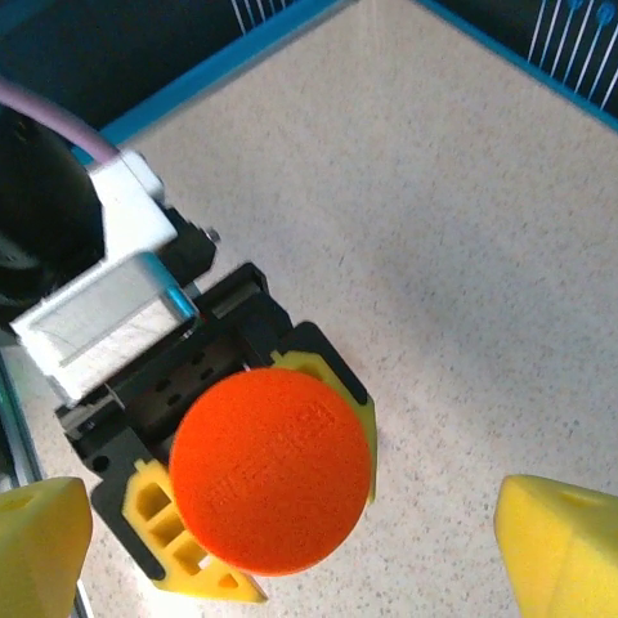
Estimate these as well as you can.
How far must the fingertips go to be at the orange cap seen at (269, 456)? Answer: Roughly 3.0 cm
